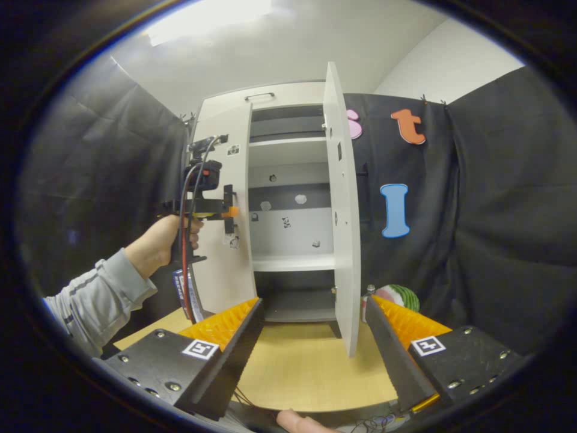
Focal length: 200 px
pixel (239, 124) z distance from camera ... 0.550 meters.
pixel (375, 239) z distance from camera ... 0.913 meters.
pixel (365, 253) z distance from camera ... 0.929 meters.
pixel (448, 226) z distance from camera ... 0.777 meters.
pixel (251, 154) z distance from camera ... 0.683 meters.
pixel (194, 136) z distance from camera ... 0.614 meters.
